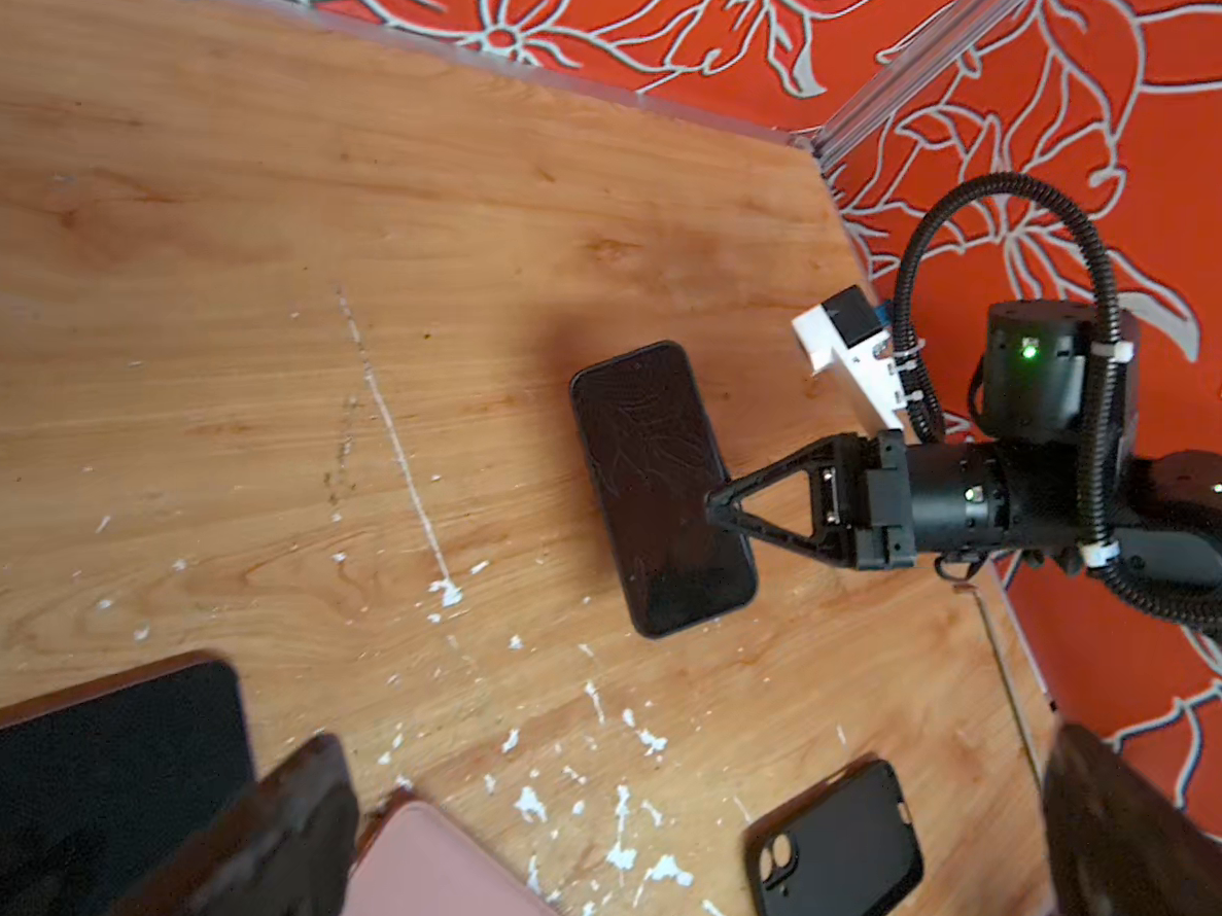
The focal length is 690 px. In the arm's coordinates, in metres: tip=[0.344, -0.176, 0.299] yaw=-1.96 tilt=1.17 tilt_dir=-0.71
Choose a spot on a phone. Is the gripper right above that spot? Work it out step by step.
Phone: pixel (639, 409)
Where the gripper would land: (264, 844)
Offset right in the picture ≈ 0.133 m
Offset up in the picture ≈ 0.208 m
Picture right, in the arm's axes = (cos(yaw), sin(yaw)) = (cos(-1.96), sin(-1.96)) = (-0.379, -0.925)
Picture up, in the arm's axes = (-sin(yaw), cos(yaw)) = (0.925, -0.379)
Move = offset right · picture right + offset up · picture up = 0.133 · (-0.379, -0.925) + 0.208 · (0.925, -0.379) = (0.142, -0.202) m
New position = tip + move = (0.344, -0.176) + (0.142, -0.202) = (0.486, -0.378) m
Distance to move = √(0.142² + (-0.202)²) = 0.247 m
Lined up (within 0.02 m)? 0.247 ≥ 0.02, so no
